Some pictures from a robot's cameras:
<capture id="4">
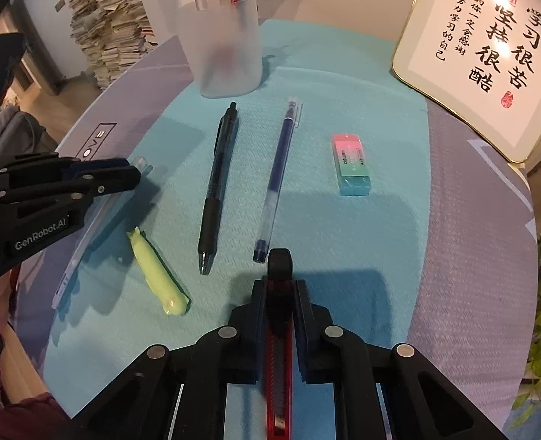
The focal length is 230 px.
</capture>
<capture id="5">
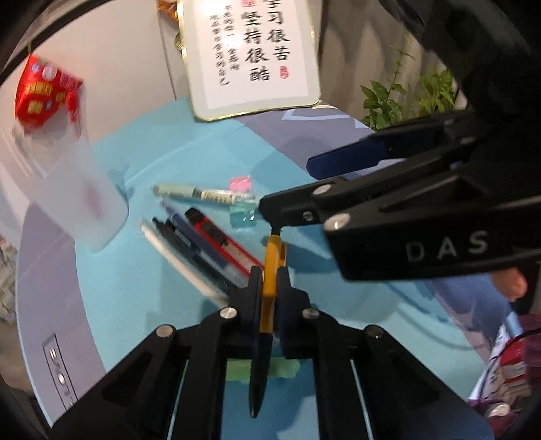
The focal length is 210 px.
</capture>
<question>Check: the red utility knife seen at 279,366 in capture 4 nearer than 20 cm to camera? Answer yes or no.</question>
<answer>yes</answer>
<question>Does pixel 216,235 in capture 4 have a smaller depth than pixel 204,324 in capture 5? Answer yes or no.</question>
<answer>no</answer>
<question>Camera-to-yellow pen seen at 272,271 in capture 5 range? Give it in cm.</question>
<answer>11.8 cm</answer>
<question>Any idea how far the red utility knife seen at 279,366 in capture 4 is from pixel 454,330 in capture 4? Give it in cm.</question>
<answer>11.3 cm</answer>
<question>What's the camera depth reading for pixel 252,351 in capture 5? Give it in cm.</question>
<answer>6.4 cm</answer>
